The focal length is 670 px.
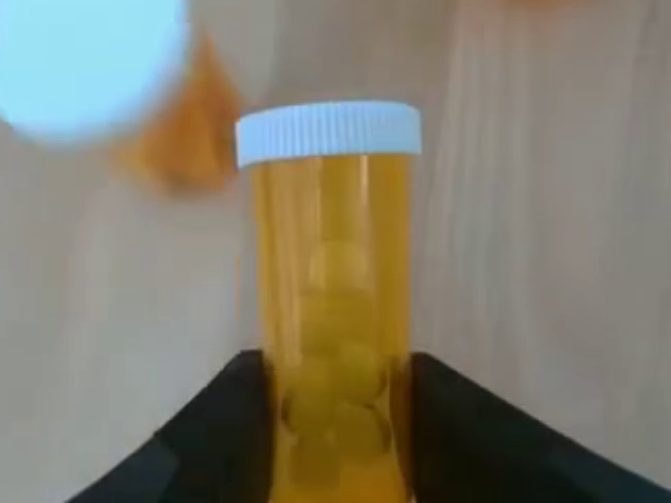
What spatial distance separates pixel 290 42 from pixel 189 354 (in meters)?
0.090

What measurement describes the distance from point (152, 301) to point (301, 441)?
3.89 inches

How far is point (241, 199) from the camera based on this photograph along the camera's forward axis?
0.181 metres

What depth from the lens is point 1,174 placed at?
19.0 cm

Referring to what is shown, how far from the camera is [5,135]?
0.191 m

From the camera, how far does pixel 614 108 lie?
0.576 ft

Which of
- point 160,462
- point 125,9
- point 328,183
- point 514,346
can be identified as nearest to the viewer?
point 160,462

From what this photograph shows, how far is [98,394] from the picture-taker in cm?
17.7

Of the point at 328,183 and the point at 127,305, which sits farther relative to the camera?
the point at 127,305

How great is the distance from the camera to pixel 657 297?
0.168 m

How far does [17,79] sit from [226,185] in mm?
69

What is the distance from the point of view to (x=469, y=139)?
0.178 m

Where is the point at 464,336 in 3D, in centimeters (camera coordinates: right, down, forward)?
(3.2, 2.1, 17.1)

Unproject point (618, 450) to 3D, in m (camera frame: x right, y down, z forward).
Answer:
(0.067, 0.047, 0.164)

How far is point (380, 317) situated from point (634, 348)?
3.89 inches

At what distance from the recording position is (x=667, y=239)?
6.68 inches

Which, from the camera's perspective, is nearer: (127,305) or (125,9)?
(125,9)

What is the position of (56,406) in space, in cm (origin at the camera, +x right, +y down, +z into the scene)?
(-7.7, 4.3, 17.8)

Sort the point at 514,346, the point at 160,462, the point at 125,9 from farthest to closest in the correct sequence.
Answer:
the point at 514,346 > the point at 125,9 > the point at 160,462

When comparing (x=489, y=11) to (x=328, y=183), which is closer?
(x=328, y=183)

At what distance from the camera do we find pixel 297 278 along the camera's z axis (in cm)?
9.3

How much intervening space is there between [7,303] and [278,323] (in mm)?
123

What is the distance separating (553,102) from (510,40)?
20 mm
